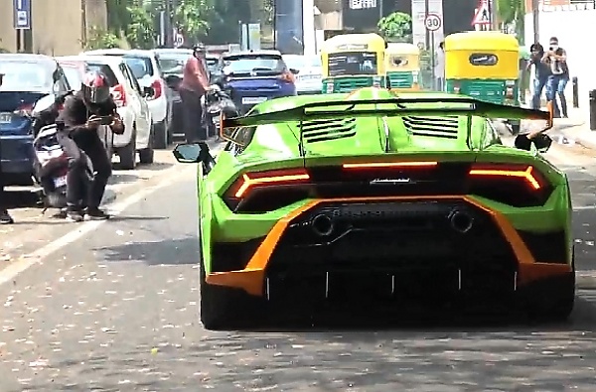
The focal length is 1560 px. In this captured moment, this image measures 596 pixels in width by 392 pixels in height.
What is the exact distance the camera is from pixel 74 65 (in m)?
21.0

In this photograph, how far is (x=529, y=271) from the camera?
783 cm

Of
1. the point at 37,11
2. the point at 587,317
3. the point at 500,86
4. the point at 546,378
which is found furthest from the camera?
the point at 37,11

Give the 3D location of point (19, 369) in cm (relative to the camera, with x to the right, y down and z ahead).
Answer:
(-132, 82, 740)

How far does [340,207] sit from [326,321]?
3.50 ft

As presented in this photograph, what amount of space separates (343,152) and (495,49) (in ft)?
82.3

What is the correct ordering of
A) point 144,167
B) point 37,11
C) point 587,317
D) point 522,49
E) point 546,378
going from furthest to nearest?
point 37,11, point 522,49, point 144,167, point 587,317, point 546,378

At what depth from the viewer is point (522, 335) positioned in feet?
26.0

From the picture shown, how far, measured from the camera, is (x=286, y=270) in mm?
7852

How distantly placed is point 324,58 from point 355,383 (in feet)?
117

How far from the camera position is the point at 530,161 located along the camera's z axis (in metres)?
7.86

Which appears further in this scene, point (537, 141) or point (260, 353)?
point (537, 141)

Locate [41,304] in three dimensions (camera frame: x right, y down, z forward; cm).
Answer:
(-159, 67, 964)

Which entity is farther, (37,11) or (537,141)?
(37,11)

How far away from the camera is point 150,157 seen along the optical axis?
23234 millimetres

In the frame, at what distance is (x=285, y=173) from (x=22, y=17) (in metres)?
30.6

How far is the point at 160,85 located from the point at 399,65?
20.6m

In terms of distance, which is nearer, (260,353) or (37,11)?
(260,353)

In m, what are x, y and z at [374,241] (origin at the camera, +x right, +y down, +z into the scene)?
(0.38, 0.23, 7.70)

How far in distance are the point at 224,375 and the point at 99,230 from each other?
717cm

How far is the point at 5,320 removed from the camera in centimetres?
905

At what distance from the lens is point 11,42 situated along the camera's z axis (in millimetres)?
46531

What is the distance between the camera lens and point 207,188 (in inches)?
323
